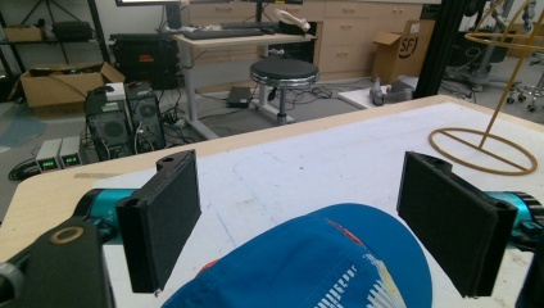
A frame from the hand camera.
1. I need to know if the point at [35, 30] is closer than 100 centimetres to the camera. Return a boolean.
false
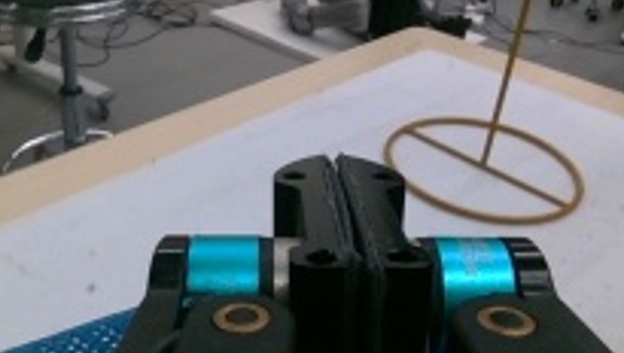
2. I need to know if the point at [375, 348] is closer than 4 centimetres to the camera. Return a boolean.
false
